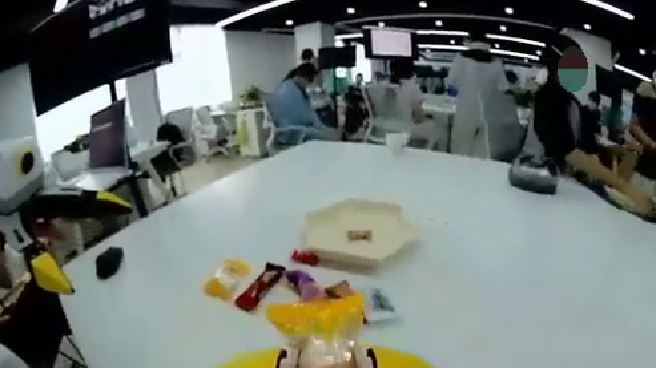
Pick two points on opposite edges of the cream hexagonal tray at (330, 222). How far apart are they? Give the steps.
Real size ≈ 20.2 cm
Opposite edges: (305, 233), (417, 233)
Size in pixels = 417 - 305 = 112 px
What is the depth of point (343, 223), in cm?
55.8
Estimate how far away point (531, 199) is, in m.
0.618
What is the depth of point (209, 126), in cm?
411.2
